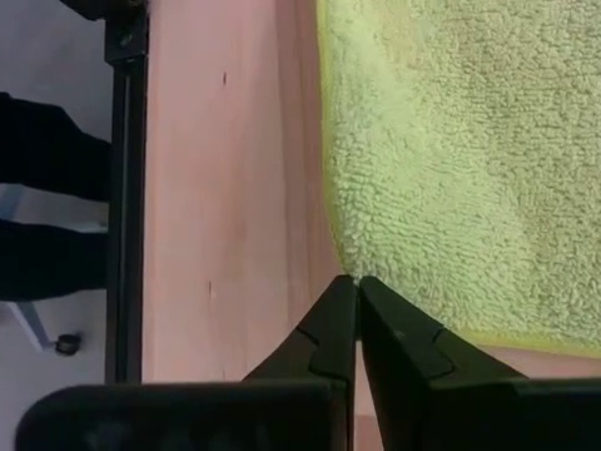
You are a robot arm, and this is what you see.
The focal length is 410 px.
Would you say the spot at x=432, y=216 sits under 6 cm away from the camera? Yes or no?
No

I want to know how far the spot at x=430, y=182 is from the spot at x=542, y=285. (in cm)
4.6 cm

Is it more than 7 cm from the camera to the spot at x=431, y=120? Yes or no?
Yes

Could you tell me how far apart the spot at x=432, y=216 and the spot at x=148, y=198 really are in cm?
13.1 cm

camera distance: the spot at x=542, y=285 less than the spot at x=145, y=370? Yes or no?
Yes

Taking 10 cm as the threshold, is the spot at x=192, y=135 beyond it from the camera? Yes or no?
Yes

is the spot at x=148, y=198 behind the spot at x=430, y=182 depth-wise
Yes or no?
Yes

